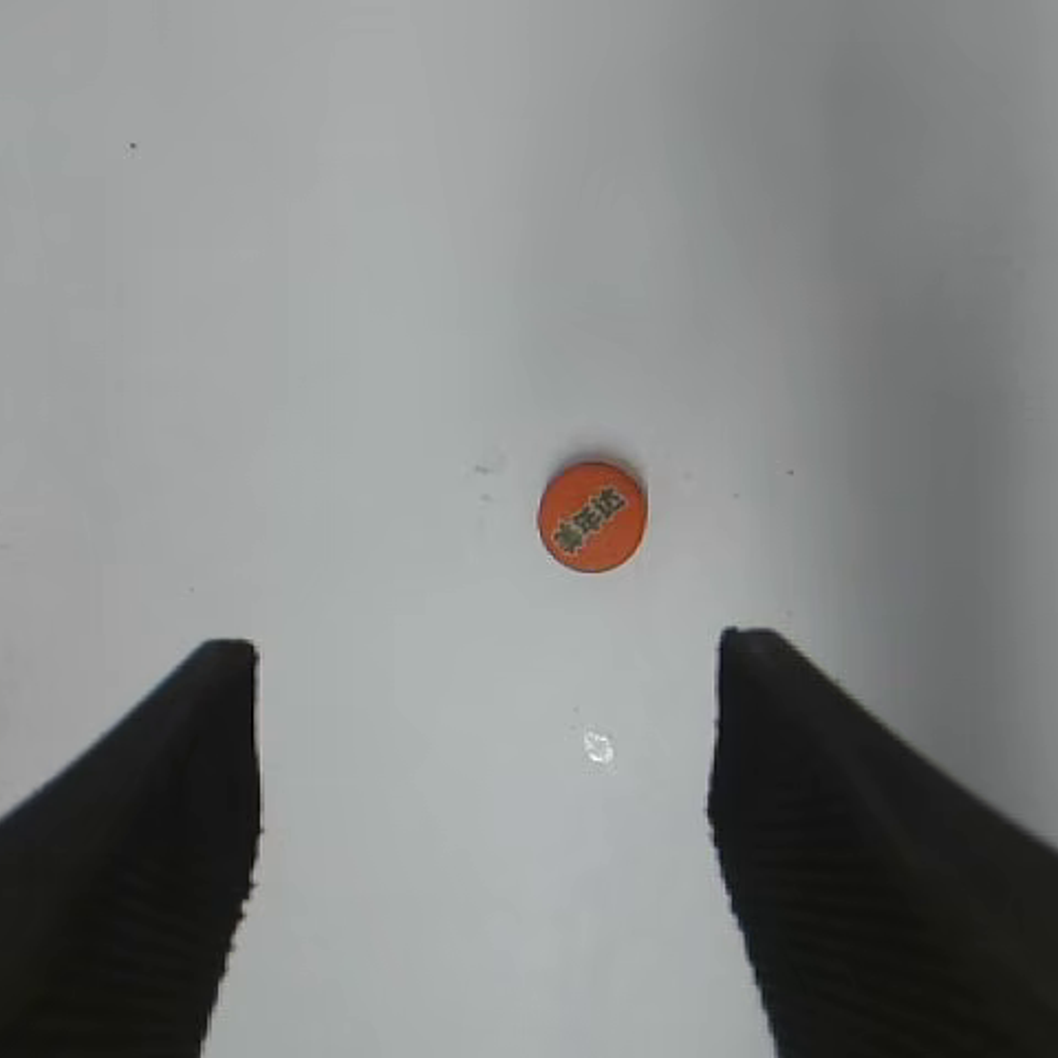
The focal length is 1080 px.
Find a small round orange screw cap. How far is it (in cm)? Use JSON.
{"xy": [594, 512], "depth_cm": 27.6}
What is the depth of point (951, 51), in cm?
25.4
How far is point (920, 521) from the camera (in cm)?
26.8
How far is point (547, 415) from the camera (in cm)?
28.1
